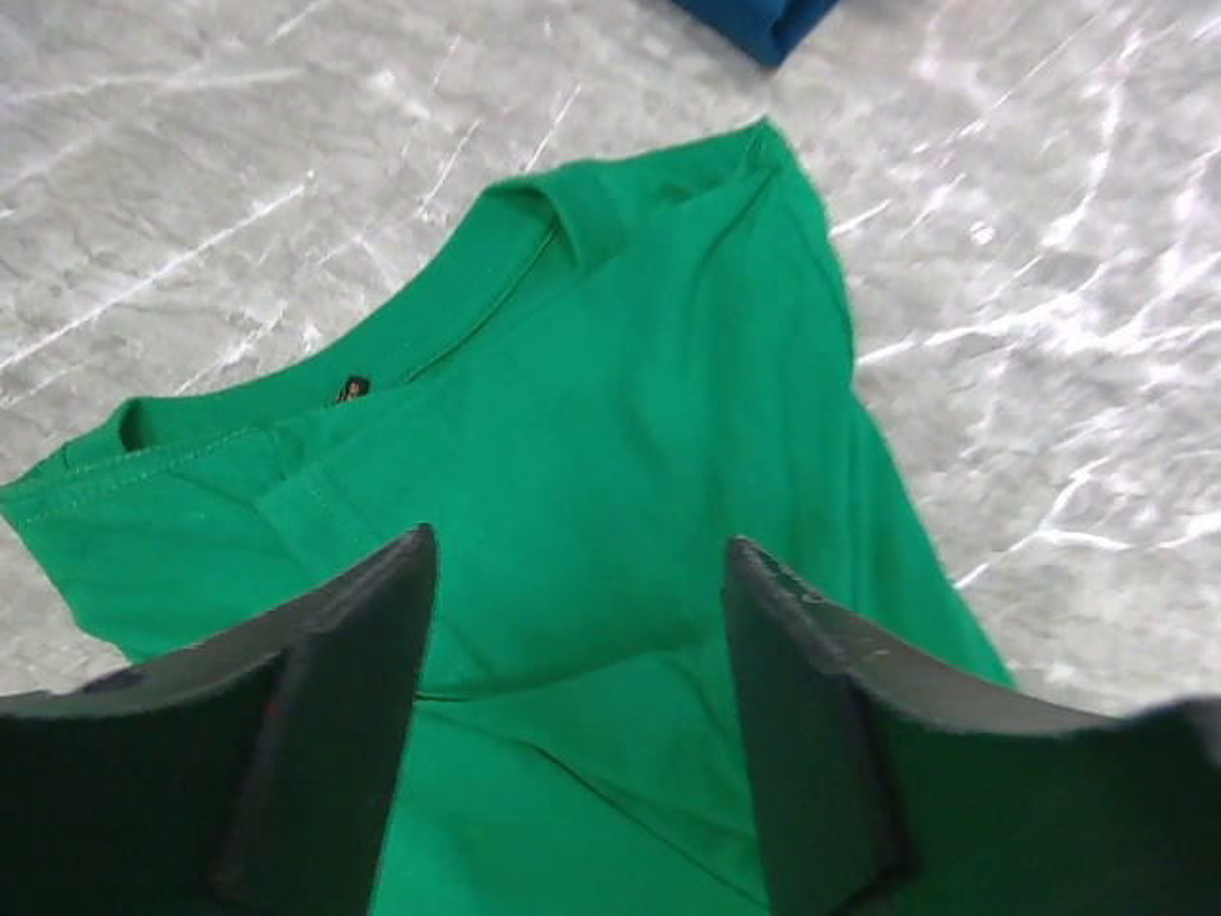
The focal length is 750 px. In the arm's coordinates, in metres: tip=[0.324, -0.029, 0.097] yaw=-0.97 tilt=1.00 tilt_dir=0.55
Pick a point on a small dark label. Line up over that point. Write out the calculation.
Small dark label: pixel (357, 386)
Going straight down, the gripper lands at: (568, 550)
Offset right in the picture ≈ -0.065 m
Offset up in the picture ≈ 0.050 m
Picture right, in the arm's axes = (cos(yaw), sin(yaw)) = (cos(-0.97), sin(-0.97)) = (0.565, -0.825)
Picture up, in the arm's axes = (-sin(yaw), cos(yaw)) = (0.825, 0.565)
Move = offset right × picture right + offset up × picture up = -0.065 × (0.565, -0.825) + 0.050 × (0.825, 0.565) = (0.005, 0.082) m
Target = tip + move = (0.324, -0.029) + (0.005, 0.082) = (0.329, 0.053) m
Distance to move = √(0.005² + 0.082²) = 0.082 m
Lined up to begin with (within 0.02 m)? 0.082 ≥ 0.02, so no
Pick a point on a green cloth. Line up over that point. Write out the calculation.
Green cloth: pixel (607, 392)
Going straight down, the gripper lands at: (568, 550)
Offset right in the picture ≈ 0.011 m
Offset up in the picture ≈ 0.047 m
Picture right, in the arm's axes = (cos(yaw), sin(yaw)) = (cos(-0.97), sin(-0.97)) = (0.565, -0.825)
Picture up, in the arm's axes = (-sin(yaw), cos(yaw)) = (0.825, 0.565)
Move = offset right × picture right + offset up × picture up = 0.011 × (0.565, -0.825) + 0.047 × (0.825, 0.565) = (0.045, 0.017) m
Target = tip + move = (0.324, -0.029) + (0.045, 0.017) = (0.369, -0.012) m
Distance to move = √(0.045² + 0.017²) = 0.048 m
Lined up to begin with (within 0.02 m)? 0.048 ≥ 0.02, so no
